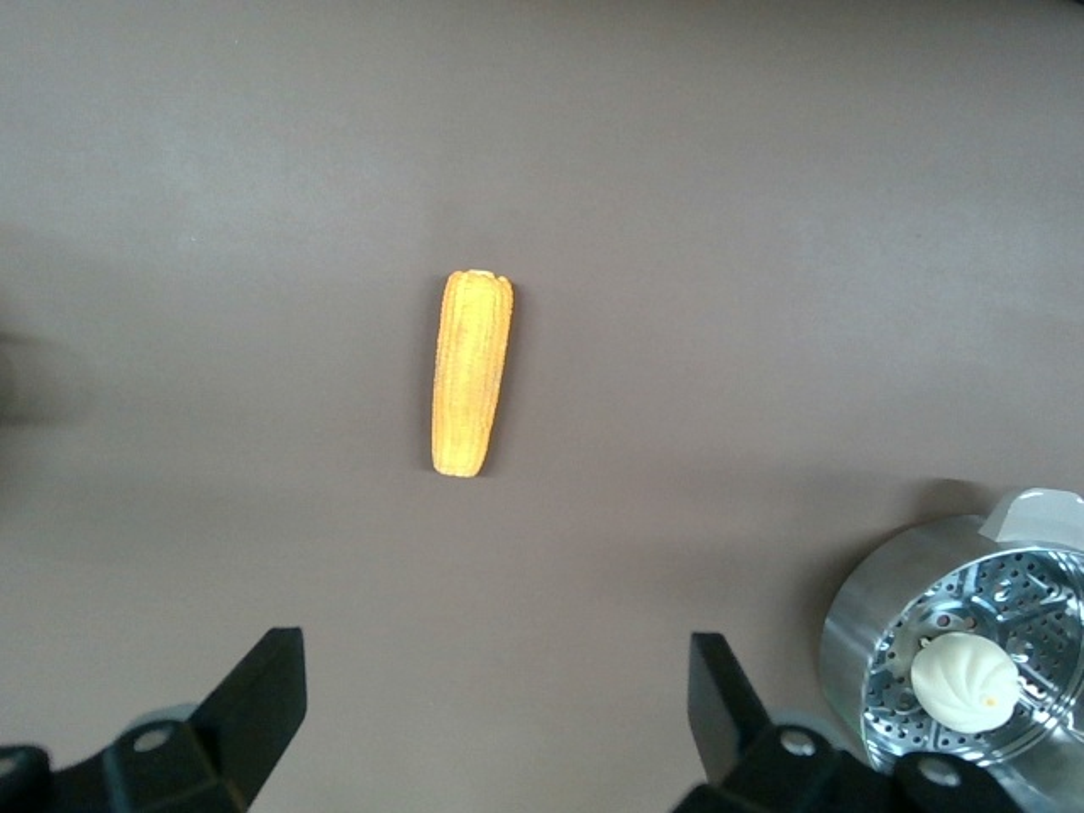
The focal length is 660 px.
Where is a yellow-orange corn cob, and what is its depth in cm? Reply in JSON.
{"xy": [476, 312], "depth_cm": 46.7}
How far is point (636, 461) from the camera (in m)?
0.530
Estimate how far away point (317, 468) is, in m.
0.528
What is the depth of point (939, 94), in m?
0.488
